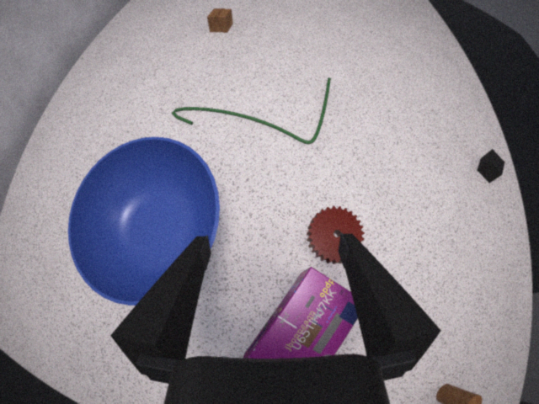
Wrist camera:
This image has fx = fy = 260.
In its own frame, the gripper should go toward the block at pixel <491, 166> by two hundred eighty-six millimetres to the right and thirty-two millimetres up.
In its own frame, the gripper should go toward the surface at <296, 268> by twenty-one millimetres to the right and fifty-six millimetres down.
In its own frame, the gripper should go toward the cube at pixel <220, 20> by eighty-three millimetres to the left and two hundred eight millimetres up.
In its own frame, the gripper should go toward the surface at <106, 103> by two hundred forty-one millimetres to the left and ninety-four millimetres up.
